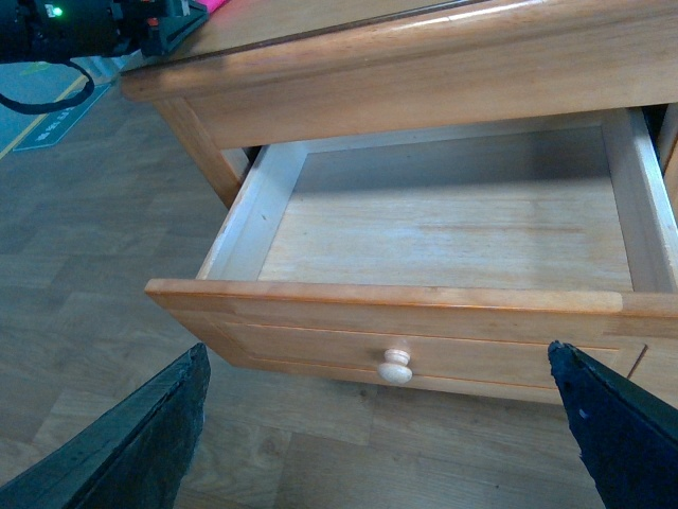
What is the depth value of the drawer seen at (x=381, y=301)? The z-distance from the camera to the drawer seen at (x=381, y=301) is 252 millimetres.
Please report the distance between the lens and the spot at pixel (x=378, y=398). The depth of the spot at pixel (x=378, y=398) is 637 millimetres.
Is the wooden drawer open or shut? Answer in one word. Open
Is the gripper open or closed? The gripper is open.
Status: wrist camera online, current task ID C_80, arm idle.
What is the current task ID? The current task ID is C_80.
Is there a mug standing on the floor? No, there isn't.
